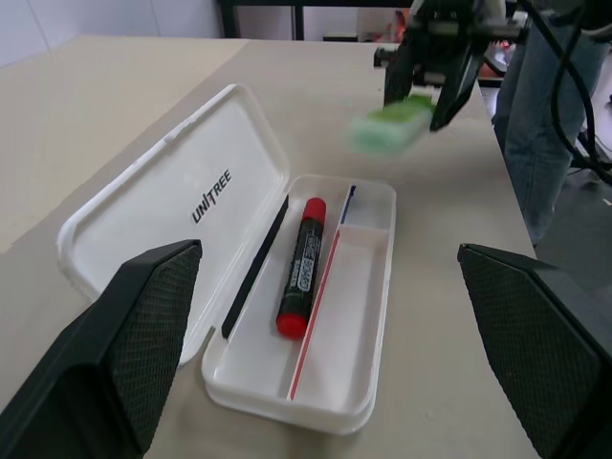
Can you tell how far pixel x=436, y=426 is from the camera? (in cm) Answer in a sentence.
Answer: The camera is 17.6 centimeters from pixel x=436, y=426.
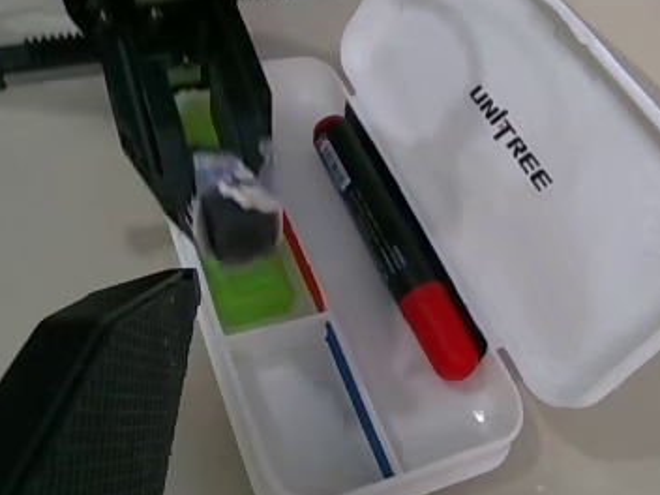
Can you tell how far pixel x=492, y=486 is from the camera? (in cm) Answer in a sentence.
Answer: The camera is 23.0 centimeters from pixel x=492, y=486.
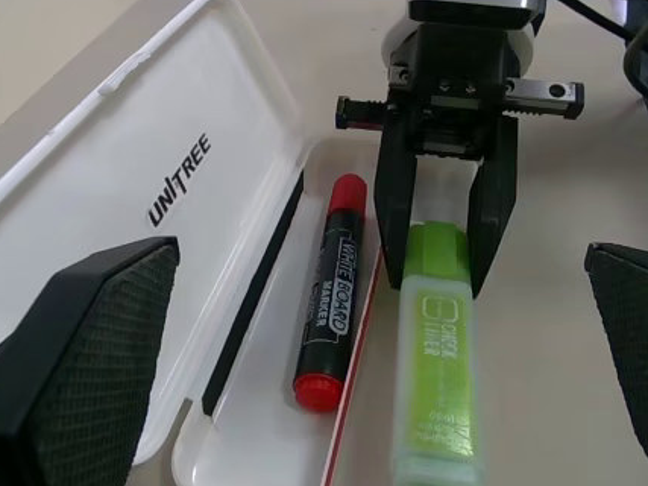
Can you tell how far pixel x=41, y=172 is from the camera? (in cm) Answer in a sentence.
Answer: The camera is 17.5 centimeters from pixel x=41, y=172.
